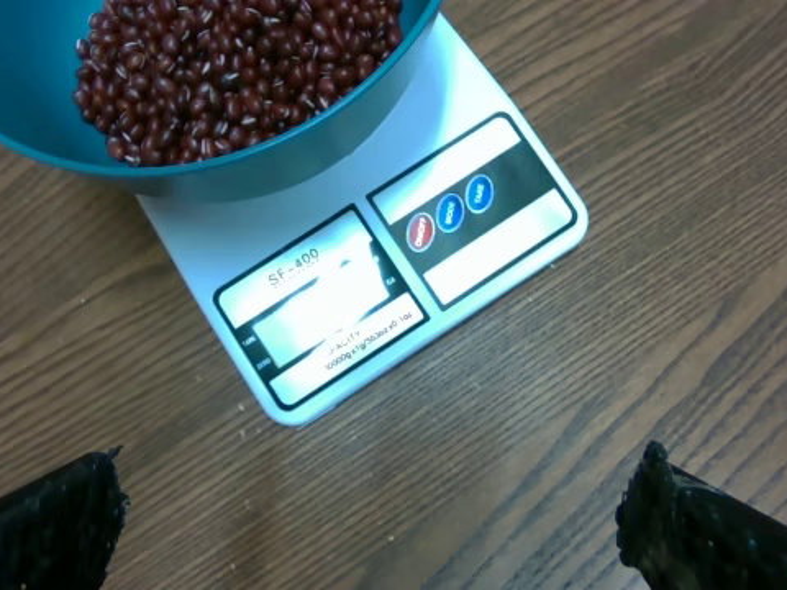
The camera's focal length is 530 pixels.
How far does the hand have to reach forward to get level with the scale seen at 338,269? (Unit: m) 0.124 m.
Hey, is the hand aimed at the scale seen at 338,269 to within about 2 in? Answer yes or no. Yes.
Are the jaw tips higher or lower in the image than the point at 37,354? Lower.
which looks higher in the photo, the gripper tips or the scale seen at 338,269 The scale seen at 338,269.
